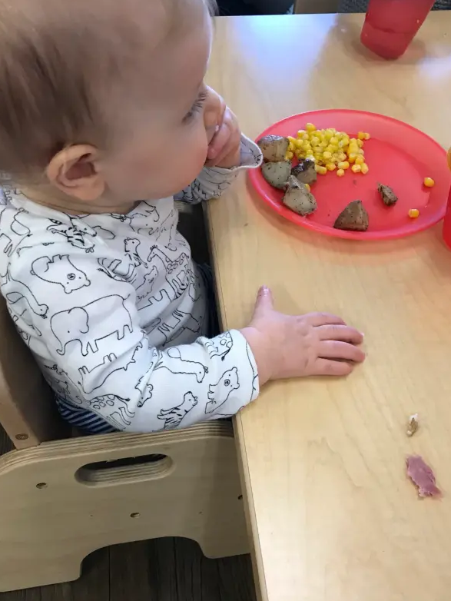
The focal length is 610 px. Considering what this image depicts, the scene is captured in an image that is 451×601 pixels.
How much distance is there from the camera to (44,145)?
495 mm

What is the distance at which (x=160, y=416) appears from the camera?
1.91 feet

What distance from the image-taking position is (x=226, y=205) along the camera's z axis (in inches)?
28.7

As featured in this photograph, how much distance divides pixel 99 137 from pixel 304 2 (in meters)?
0.89

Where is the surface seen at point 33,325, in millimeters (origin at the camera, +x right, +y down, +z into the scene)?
(-180, 23, 571)

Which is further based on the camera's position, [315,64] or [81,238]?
[315,64]

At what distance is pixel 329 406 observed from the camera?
54 cm

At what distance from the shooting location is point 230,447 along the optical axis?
0.70 meters

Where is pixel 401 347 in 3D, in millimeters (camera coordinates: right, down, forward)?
(169, 45, 586)

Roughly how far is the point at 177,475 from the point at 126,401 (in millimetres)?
244

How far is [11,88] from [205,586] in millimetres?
913

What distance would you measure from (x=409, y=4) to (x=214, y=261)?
0.53 metres

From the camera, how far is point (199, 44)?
0.52 metres

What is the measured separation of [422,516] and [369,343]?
17 cm

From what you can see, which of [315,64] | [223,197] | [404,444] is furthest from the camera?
[315,64]

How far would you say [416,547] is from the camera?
0.45 meters

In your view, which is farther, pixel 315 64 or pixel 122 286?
pixel 315 64

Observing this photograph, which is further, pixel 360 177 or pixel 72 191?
pixel 360 177

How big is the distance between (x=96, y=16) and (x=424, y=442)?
1.38 ft

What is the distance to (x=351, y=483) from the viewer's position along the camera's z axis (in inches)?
19.1

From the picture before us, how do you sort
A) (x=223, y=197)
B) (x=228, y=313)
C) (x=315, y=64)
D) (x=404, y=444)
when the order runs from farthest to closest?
1. (x=315, y=64)
2. (x=223, y=197)
3. (x=228, y=313)
4. (x=404, y=444)

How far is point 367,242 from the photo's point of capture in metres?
0.69

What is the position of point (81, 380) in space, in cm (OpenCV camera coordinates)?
(-13, 7, 55)
